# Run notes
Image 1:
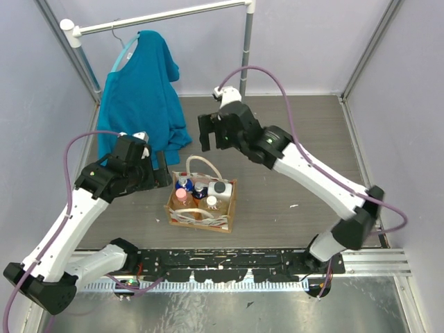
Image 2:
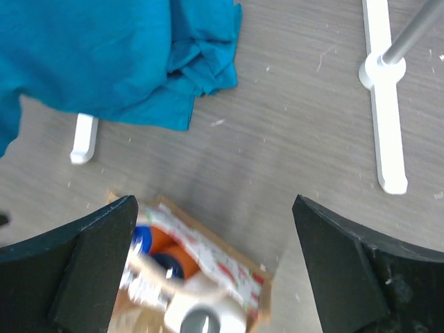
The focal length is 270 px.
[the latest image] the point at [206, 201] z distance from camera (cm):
44.0
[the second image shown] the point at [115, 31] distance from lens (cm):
33.7
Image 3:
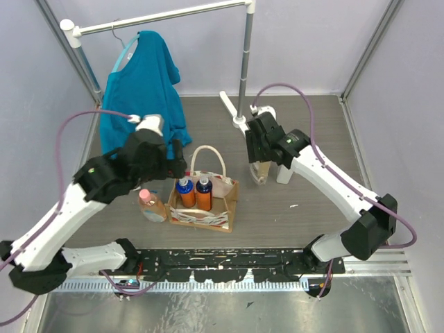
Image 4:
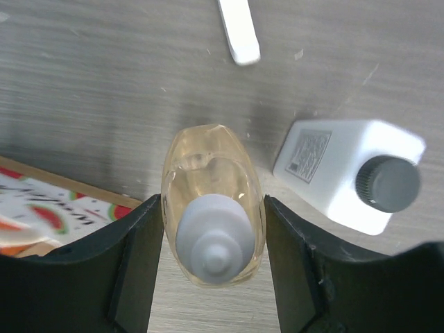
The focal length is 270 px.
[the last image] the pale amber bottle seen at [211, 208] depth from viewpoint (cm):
11.2
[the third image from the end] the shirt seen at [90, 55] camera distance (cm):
34.5
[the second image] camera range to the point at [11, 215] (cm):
50.4
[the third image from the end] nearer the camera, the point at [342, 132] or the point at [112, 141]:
point at [342, 132]
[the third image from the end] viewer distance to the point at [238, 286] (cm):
28.3
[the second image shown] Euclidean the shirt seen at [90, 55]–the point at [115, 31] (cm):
4.5
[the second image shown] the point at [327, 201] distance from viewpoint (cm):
40.6
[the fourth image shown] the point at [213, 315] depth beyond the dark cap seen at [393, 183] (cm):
20.8
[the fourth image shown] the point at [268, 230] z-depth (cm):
13.5
